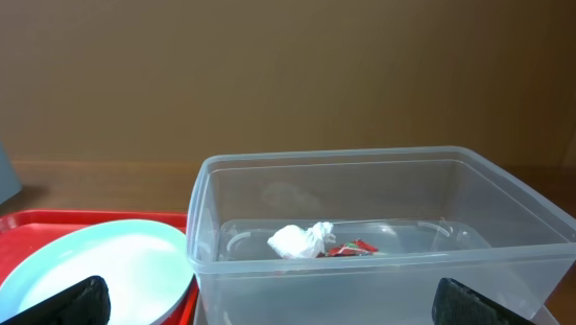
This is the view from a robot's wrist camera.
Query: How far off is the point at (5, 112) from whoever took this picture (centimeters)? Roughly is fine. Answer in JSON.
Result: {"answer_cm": 59}
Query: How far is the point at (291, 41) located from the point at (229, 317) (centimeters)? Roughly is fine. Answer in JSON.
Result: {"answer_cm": 42}
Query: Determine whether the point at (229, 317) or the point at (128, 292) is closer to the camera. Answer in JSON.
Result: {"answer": "point at (229, 317)"}
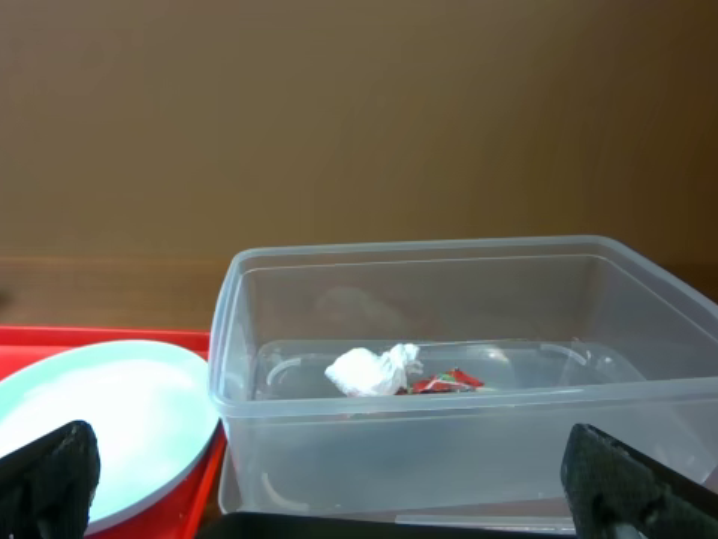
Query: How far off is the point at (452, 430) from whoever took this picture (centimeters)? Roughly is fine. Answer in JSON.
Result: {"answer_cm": 25}
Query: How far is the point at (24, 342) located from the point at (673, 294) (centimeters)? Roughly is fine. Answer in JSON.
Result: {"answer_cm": 53}
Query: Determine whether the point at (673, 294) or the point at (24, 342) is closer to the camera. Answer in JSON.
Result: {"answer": "point at (673, 294)"}
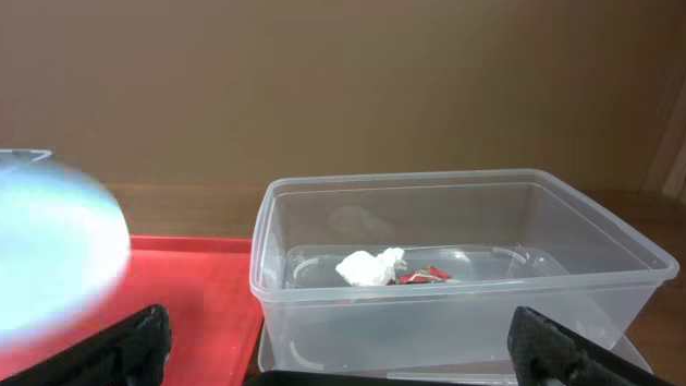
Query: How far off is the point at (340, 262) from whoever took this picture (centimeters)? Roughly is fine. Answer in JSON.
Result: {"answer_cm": 41}
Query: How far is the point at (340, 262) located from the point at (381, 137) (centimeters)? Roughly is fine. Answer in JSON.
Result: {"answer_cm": 25}
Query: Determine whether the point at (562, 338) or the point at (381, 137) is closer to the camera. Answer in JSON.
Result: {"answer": "point at (562, 338)"}
